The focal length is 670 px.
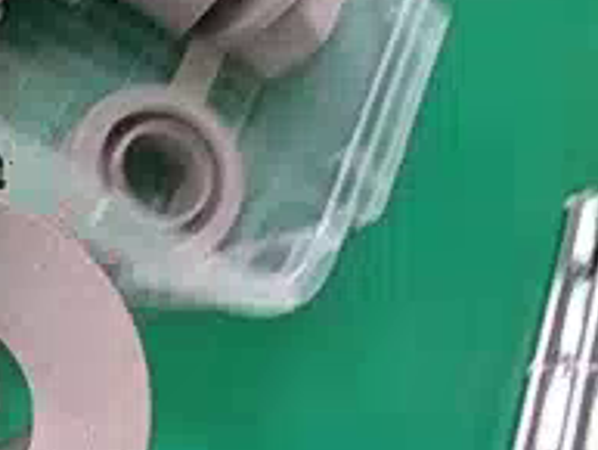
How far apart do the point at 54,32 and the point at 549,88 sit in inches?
18.14

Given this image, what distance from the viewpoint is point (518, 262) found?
0.586 m

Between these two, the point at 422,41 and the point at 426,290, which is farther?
the point at 426,290

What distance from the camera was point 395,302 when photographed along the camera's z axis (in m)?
0.506

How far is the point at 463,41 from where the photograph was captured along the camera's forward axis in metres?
0.592

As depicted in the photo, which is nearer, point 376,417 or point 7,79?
point 7,79

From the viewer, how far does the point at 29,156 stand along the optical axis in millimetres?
238

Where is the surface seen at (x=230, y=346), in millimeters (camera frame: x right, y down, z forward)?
(-44, 78, 425)

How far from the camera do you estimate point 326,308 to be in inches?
18.53

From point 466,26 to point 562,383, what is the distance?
0.312 m

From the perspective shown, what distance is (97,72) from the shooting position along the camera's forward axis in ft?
1.317

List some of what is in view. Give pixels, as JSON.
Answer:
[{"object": "gray ring", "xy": [91, 392]}]

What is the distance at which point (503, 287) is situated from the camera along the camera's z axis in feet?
1.877

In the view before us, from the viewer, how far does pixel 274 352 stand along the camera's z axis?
442 mm

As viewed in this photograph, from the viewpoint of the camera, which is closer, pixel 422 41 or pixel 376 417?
pixel 422 41

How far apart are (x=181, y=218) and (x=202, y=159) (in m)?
0.035

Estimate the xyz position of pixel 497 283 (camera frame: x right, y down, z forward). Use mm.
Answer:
(166, 50, 568)

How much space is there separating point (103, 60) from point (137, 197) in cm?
8.6
